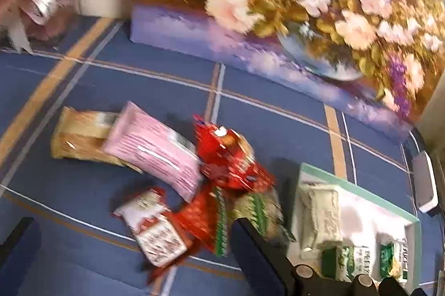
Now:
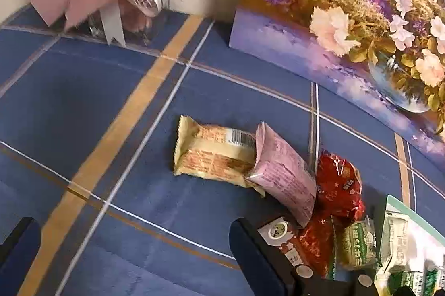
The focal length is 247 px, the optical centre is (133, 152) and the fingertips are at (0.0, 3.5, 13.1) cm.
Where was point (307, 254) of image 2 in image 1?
[189, 228]
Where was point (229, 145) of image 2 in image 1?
[97, 126]
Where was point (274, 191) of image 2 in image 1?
[141, 164]
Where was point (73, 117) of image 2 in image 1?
out of view
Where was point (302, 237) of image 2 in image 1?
[184, 211]
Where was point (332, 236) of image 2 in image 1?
[218, 209]
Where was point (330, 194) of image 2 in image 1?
[210, 164]
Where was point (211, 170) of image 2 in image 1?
[85, 151]
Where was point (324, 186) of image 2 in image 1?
[204, 157]
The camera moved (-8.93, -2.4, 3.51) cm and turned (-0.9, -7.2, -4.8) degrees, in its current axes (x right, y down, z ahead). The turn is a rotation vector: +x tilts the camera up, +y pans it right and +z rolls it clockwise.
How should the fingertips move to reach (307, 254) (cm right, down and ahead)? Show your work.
In image 1: (189, 228)
Lens distortion: too large to triangulate
Depth by eye ≈ 17.3 cm
Right of the camera ≈ 16.2 cm
Down from the camera ≈ 9.5 cm
Offset = (right, down, depth) - fingertips = (16.2, 9.5, 17.3) - (0.0, 3.5, 13.1) = (16.2, 6.0, 4.2) cm
Between the fingers? no
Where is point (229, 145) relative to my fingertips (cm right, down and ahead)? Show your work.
In image 1: (97, 126)
Lens distortion: small
With the camera's turn undone = (97, 126) rotated by (0.9, 7.2, 4.8) degrees = (131, 121)
Disparity in x = 131 - 229 = -98 px
Pixels from centre = 131 - 133 = -2 px
Depth = (focal length * move right - pixels from centre * move ahead) / disparity = (247 * (-8.93) - (-2) * 3.51) / (-98) = (-2205.71 - (-7.02)) / (-98) = -2198.69 / (-98) = 22.4 cm
Right of the camera ≈ 9.2 cm
Down from the camera ≈ -0.7 cm
Offset = (right, down, depth) - fingertips = (9.2, -0.7, 22.4) - (0.0, 3.5, 13.1) = (9.2, -4.2, 9.3) cm
Between the fingers? no
